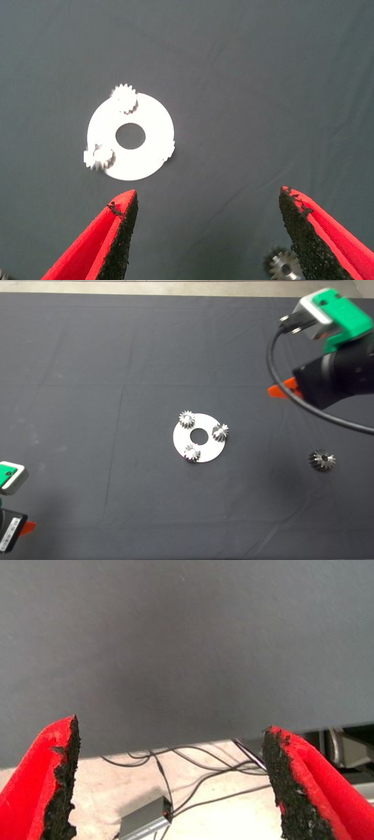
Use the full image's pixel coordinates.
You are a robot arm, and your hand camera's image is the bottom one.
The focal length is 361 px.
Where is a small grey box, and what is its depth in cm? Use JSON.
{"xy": [144, 822], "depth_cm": 140.1}
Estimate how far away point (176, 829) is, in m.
1.517
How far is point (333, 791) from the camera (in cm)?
7.1
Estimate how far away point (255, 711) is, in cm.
20.1
